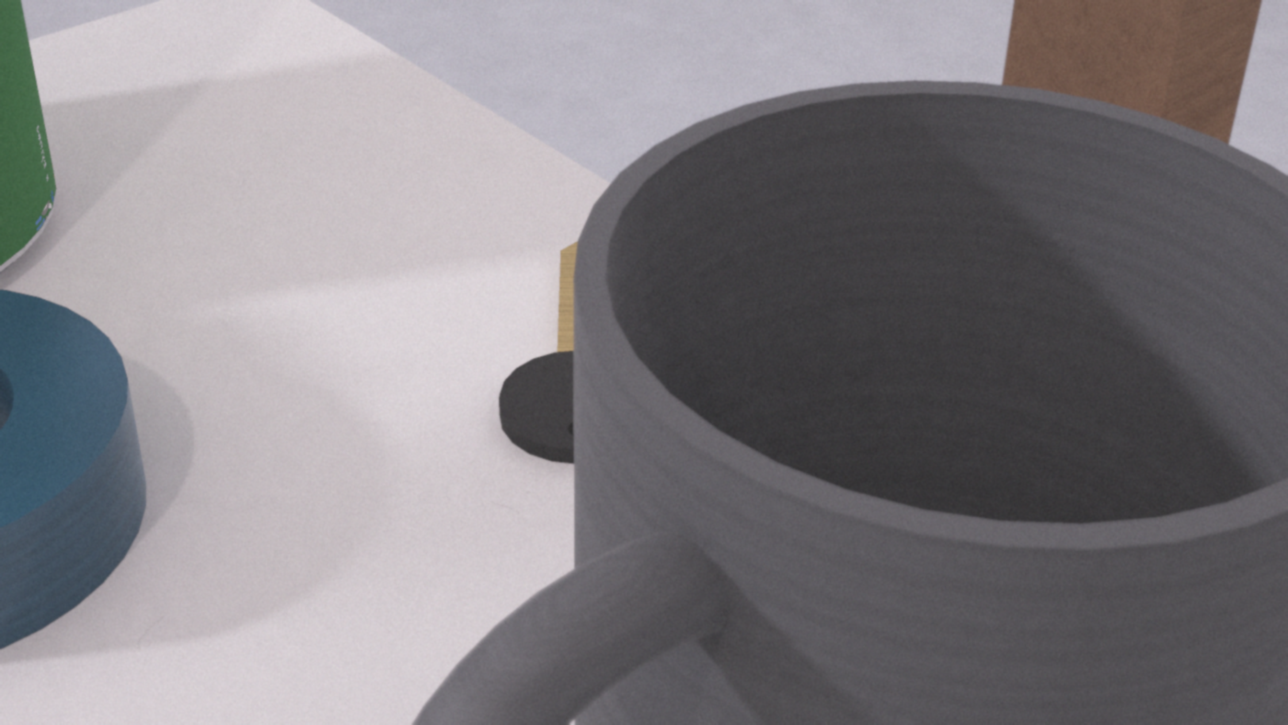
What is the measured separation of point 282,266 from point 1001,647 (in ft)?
0.639

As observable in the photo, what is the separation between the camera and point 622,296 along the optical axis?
0.191 m

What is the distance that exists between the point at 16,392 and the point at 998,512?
0.134 metres

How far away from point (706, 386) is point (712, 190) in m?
0.027

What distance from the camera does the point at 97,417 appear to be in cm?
25.4

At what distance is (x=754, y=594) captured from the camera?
158 millimetres

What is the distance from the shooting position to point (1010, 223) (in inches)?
8.42

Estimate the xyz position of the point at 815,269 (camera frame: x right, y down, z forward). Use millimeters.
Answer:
(20, -11, 217)

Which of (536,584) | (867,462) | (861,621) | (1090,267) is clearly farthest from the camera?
(536,584)

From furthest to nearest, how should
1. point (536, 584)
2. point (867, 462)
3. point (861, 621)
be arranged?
point (536, 584)
point (867, 462)
point (861, 621)

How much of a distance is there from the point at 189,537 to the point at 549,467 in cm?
5.3

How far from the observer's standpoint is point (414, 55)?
2.369 meters

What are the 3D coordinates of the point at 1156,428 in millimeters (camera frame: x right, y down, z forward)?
(59, 8, 217)

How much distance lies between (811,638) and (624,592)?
0.017 m

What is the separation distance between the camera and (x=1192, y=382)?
0.210m

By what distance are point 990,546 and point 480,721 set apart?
4.2 cm

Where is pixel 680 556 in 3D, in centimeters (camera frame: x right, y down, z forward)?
(0.3, 1.6, 15.8)

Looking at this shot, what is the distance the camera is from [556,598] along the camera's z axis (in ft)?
0.500

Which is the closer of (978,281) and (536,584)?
(978,281)

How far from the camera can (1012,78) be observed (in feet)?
5.434

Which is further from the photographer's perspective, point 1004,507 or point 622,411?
point 1004,507

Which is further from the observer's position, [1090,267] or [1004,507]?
[1004,507]

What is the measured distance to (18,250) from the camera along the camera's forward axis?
31.2cm
